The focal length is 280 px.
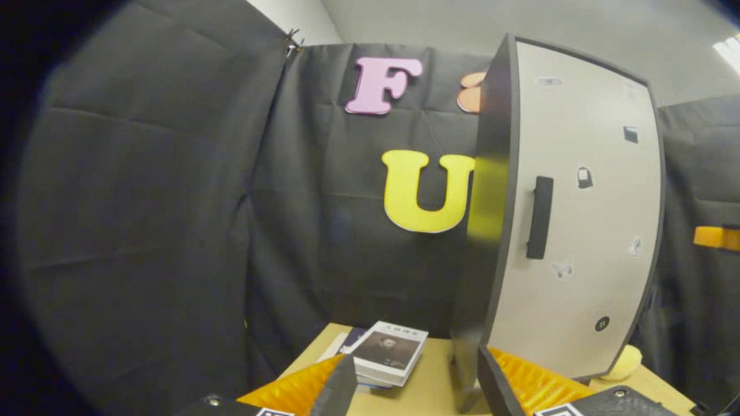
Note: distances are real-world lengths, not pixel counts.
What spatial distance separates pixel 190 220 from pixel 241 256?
0.948 feet

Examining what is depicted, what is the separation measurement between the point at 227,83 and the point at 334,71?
20.00 inches

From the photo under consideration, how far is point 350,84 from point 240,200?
77.1 centimetres

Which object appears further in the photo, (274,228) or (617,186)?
(274,228)

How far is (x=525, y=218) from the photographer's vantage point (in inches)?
16.29

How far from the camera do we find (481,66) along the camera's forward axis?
1.064 m

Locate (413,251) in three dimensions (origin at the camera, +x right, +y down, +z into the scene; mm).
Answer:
(164, 189, 1003)

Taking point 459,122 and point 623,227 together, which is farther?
point 459,122

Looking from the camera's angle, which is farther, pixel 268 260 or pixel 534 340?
pixel 268 260

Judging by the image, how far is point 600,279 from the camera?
0.379 m

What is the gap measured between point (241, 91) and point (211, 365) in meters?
1.282

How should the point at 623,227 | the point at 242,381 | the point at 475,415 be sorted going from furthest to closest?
the point at 242,381, the point at 475,415, the point at 623,227

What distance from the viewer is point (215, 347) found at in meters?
0.800

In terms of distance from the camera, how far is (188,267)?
78.6 cm

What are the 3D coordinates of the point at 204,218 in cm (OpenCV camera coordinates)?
(-62.4, 3.1, 87.1)

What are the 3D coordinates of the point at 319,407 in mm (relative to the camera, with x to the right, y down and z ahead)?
(-28, 101, 89)

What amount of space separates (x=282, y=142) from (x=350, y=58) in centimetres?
58.8

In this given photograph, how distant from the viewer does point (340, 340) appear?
869mm

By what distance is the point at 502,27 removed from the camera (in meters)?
1.770

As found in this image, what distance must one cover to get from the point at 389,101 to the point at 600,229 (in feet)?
3.291

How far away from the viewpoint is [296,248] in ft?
3.534

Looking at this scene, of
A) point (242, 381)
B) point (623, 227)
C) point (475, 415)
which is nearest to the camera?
point (623, 227)

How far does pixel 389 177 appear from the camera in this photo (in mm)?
1049
